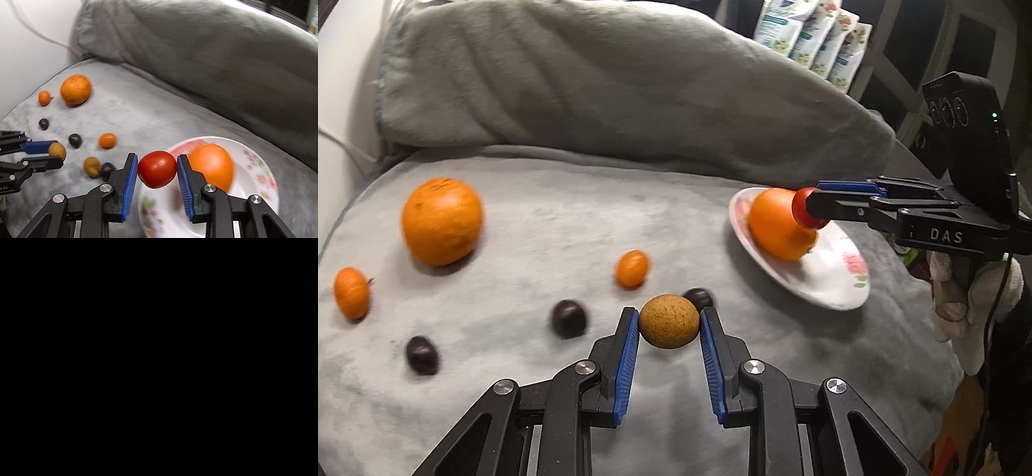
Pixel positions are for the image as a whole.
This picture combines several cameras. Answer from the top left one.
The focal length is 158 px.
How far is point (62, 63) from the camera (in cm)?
41.8
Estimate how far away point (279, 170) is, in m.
0.192
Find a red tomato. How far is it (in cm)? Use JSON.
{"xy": [158, 172], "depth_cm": 11.6}
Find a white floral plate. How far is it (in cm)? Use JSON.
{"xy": [264, 182], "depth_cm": 16.3}
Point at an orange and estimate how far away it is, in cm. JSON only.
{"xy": [213, 165], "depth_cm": 14.9}
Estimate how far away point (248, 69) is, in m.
0.185
